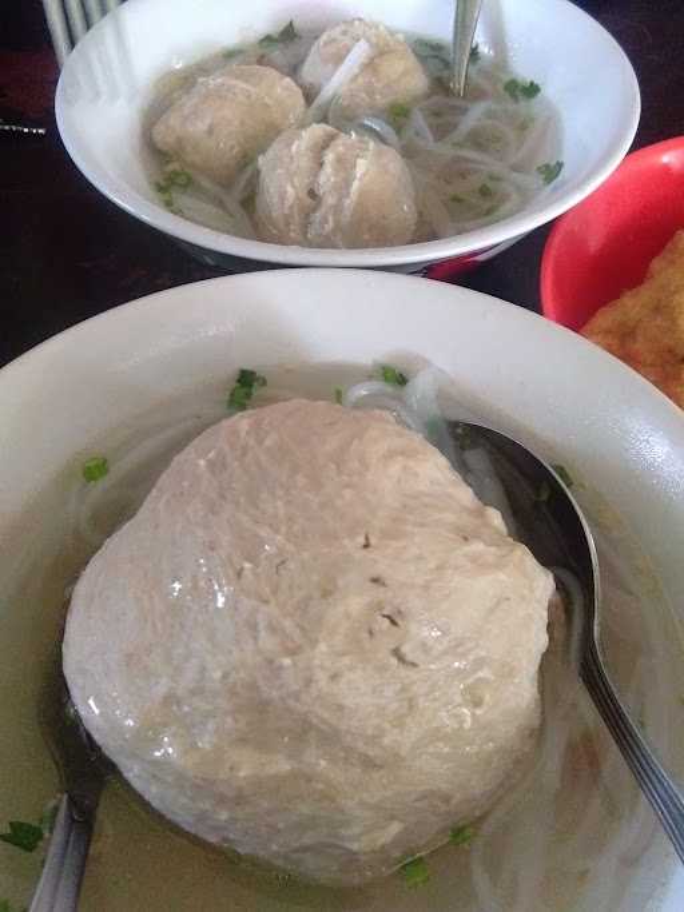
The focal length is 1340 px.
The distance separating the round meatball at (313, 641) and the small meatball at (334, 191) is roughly 17.7 centimetres.
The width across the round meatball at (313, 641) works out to 10.3 centimetres.
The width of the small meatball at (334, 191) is 4.9 centimetres.
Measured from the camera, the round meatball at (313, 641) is 28.8 centimetres away.
